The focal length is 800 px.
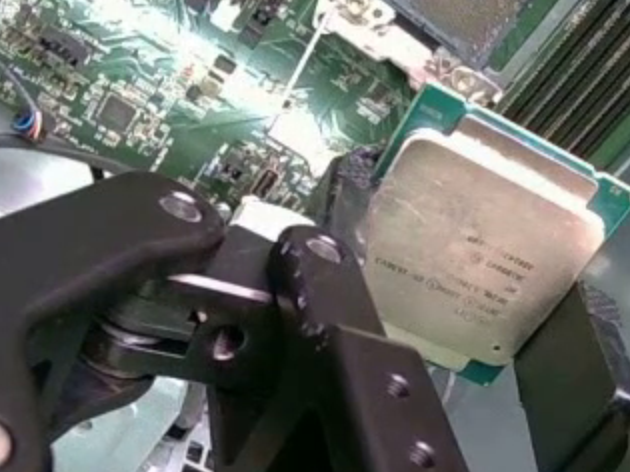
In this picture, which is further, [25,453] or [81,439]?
[81,439]

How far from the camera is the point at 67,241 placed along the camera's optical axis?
9.4 cm

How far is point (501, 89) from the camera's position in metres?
0.289

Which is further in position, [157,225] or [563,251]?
[563,251]

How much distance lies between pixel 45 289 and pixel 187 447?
0.247 metres

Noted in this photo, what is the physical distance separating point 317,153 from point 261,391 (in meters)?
0.203

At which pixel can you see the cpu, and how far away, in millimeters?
(481,259), 147 millimeters

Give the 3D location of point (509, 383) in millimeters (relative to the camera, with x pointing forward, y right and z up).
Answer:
(286, 72, -55)

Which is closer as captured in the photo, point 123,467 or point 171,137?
point 123,467

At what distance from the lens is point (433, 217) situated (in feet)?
0.472

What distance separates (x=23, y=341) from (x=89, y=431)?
0.703ft

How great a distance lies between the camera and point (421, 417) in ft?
0.276

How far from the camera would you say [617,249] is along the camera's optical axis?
269 millimetres

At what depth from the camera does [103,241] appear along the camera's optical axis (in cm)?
9.7

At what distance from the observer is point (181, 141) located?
312 mm

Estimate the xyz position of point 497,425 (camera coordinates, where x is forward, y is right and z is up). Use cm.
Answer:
(27.7, 6.6, -6.8)

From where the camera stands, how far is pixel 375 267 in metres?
0.150

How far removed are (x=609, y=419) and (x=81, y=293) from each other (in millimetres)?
84
